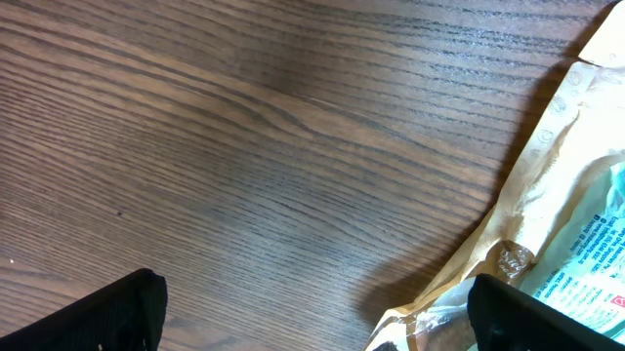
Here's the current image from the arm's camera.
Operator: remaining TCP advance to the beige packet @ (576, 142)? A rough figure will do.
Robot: 5 cm
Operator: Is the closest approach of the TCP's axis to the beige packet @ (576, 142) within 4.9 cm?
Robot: nope
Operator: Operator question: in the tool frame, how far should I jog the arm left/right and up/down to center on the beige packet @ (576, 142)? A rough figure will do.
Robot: 11 cm to the right, 3 cm up
